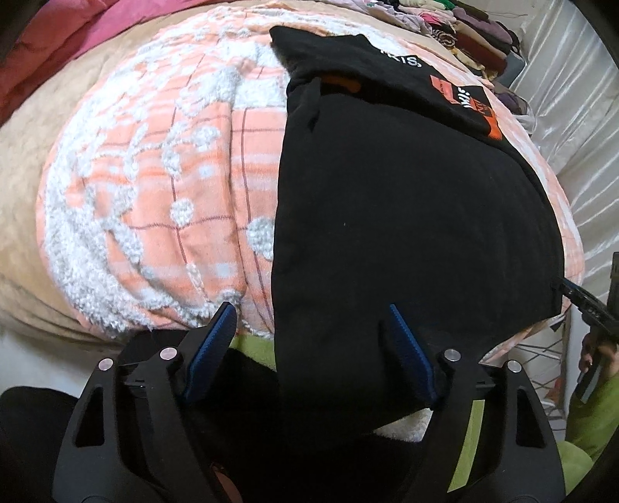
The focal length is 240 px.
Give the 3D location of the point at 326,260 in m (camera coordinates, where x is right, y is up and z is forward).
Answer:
(0.009, -0.007, 0.122)

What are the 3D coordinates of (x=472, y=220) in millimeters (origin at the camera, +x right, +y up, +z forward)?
(133, 22, 161)

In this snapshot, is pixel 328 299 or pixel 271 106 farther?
pixel 271 106

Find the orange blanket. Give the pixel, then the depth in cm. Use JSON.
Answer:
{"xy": [154, 185], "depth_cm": 12.3}

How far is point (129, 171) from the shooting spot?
0.121 meters

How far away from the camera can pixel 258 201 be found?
0.136 metres

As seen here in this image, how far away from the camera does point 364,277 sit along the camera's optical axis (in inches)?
4.88

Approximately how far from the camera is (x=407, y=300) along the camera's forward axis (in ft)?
0.412

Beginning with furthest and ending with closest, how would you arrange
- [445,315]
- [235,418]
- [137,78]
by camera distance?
[137,78]
[445,315]
[235,418]

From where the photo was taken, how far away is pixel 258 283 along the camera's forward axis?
12.6 centimetres

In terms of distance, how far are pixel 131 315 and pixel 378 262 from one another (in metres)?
0.153

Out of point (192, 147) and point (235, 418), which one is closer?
point (235, 418)

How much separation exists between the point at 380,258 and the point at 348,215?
0.097 ft

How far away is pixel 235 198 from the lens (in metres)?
0.133

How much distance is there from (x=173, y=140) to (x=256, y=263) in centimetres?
10.5

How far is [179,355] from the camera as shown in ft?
0.221

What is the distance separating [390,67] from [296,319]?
32.6 cm

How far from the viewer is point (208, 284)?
0.391 feet
